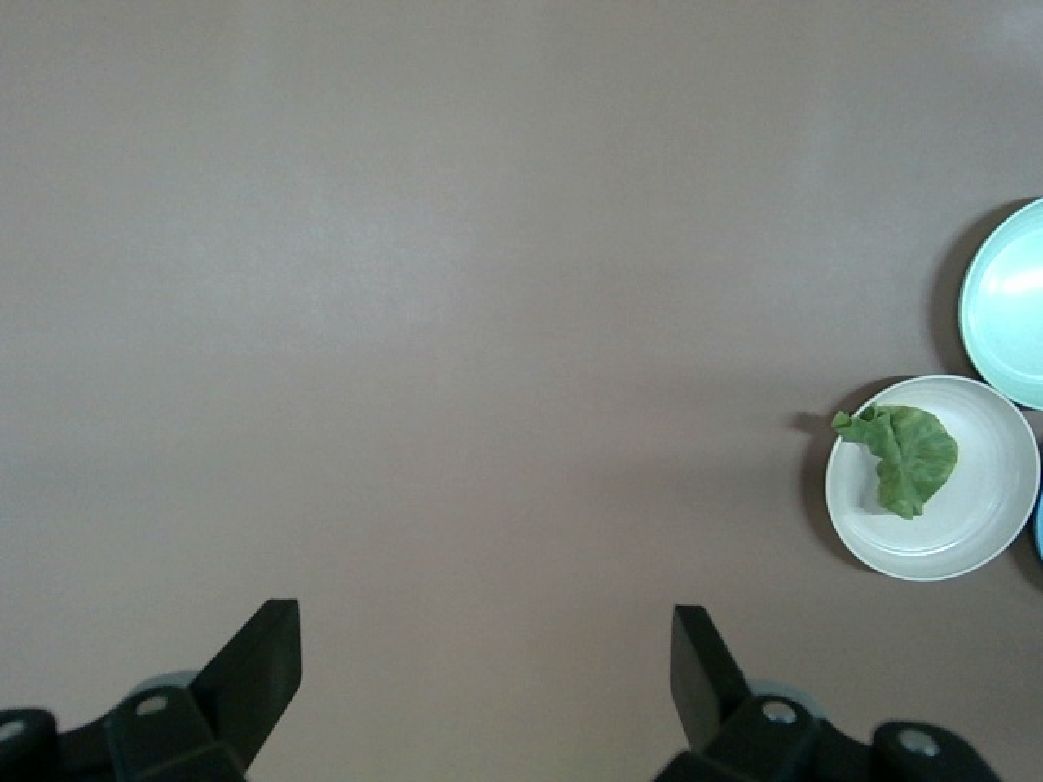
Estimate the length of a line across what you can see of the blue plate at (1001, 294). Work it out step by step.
Actual size: about 15.2 cm
Edge pixels: (1000, 224), (1000, 391)
Size in pixels = 391 - 224 = 167 px
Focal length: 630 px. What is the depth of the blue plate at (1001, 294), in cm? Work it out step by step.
Depth = focal length * actual size / size in pixels = 630 * 15.2 / 167 = 57.3 cm
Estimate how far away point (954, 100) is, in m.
0.567
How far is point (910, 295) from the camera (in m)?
0.590
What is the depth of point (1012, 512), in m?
0.594
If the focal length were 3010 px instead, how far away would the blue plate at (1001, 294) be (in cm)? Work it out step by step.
Depth = focal length * actual size / size in pixels = 3010 * 15.2 / 167 = 274.0 cm
